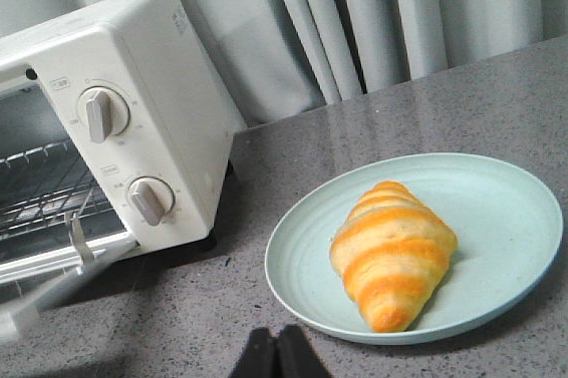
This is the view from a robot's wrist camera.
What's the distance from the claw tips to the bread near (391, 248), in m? 0.203 meters
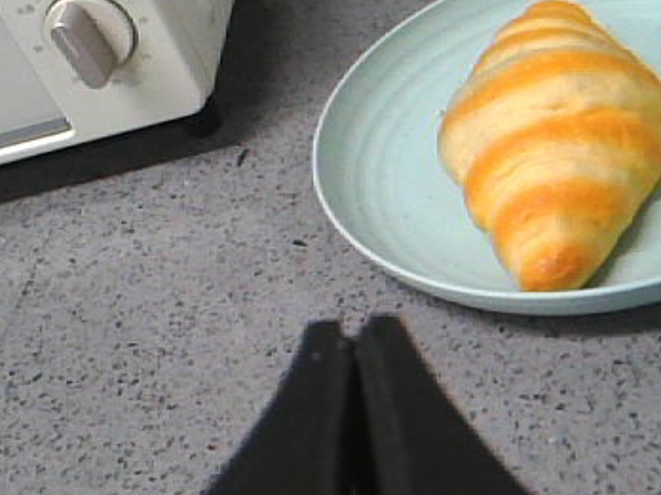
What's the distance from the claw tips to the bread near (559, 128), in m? 0.195 meters
